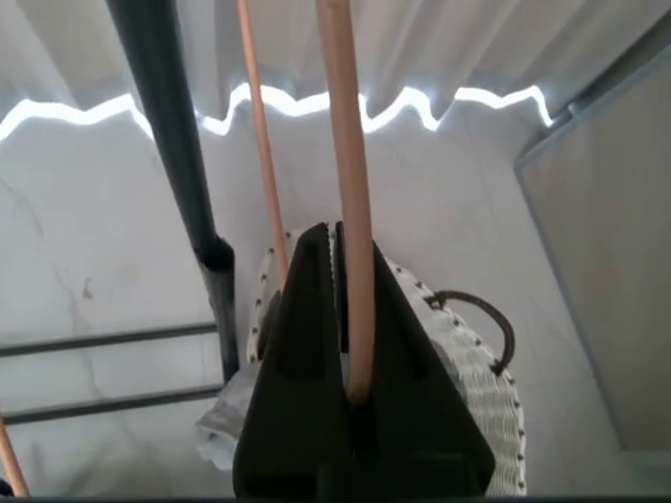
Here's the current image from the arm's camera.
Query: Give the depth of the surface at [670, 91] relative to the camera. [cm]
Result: 98.7 centimeters
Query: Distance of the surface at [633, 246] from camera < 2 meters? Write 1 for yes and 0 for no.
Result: 1
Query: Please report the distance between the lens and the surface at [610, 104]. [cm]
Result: 110.9 centimeters
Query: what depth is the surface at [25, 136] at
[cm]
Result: 108.1 centimeters
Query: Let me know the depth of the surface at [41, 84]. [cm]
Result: 102.2 centimeters
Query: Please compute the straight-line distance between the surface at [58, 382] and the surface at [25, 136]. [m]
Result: 0.627 meters
